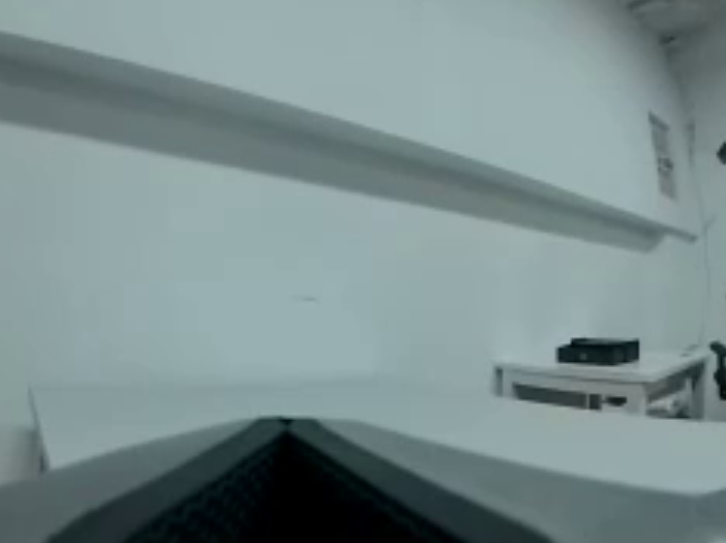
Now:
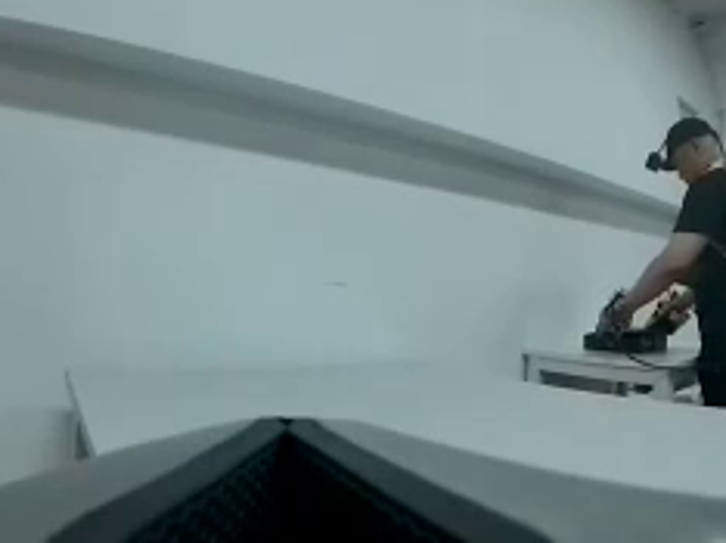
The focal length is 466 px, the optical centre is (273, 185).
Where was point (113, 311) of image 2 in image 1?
[79, 327]
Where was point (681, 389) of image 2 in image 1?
[654, 400]
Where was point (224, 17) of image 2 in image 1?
[197, 28]
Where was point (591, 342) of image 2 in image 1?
[564, 355]
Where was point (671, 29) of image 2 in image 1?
[642, 45]
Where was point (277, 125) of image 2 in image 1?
[249, 139]
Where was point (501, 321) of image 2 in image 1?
[474, 335]
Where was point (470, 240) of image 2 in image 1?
[443, 255]
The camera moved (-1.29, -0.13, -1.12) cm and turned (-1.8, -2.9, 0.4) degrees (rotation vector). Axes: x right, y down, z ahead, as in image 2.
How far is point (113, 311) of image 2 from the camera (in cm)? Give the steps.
In image 1: (79, 327)
Lens distortion: too large to triangulate
Estimated depth ≈ 96.6 cm
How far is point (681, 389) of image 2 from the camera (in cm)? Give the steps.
In image 1: (654, 400)
Lens distortion: too large to triangulate
Estimated depth ≈ 103.7 cm
